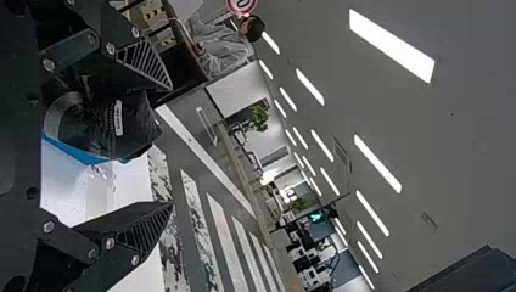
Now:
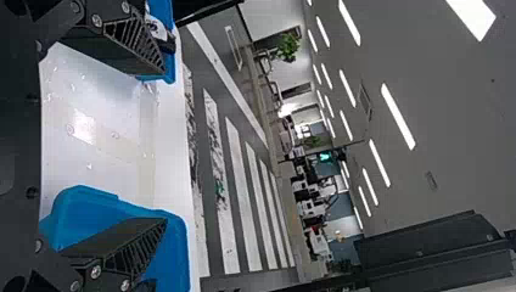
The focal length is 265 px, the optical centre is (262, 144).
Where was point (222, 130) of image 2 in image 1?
[204, 208]
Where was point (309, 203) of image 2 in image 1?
[311, 272]
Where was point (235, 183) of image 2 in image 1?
[227, 264]
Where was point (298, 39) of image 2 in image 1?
[267, 109]
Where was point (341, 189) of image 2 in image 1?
[340, 248]
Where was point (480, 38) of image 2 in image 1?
[428, 81]
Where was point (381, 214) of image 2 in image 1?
[387, 268]
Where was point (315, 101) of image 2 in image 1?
[295, 163]
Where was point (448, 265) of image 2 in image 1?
out of view
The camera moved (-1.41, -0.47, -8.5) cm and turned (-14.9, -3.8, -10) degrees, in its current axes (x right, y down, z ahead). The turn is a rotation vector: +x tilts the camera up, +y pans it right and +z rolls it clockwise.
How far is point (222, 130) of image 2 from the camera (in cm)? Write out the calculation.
Match in image 1: (204, 208)
Lens distortion: small
Corrected for the turn = (204, 208) rotated by (14.9, 3.8, 10) degrees = (219, 129)
Parallax in x = 219 - 222 = -3 px, too small to triangulate
Estimated depth: about 372.2 cm
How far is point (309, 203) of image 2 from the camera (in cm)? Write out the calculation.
Match in image 1: (311, 272)
Lens distortion: small
Corrected for the turn = (311, 272) rotated by (14.9, 3.8, 10) degrees = (309, 203)
Parallax in x = 309 - 309 = 0 px, too small to triangulate
Estimated depth: about 941.1 cm
